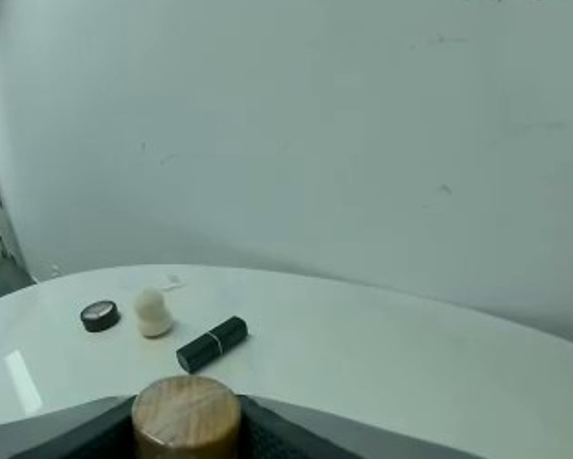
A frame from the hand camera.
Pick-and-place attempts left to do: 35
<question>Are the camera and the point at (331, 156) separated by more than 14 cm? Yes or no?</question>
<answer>Yes.</answer>
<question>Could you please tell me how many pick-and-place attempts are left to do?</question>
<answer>There are 35 pick-and-place attempts left to do.</answer>
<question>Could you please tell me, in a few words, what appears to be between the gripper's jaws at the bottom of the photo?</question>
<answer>A round wooden-topped object</answer>
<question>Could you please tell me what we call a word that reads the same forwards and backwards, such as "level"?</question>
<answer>A word that reads the same forwards and backwards is called a palindrome.</answer>
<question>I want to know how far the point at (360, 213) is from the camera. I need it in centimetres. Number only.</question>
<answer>33.7</answer>
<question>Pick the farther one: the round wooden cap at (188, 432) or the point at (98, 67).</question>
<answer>point at (98, 67)</answer>
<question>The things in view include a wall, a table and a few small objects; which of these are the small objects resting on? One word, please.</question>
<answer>Table</answer>
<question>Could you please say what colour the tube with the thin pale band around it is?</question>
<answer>Black</answer>
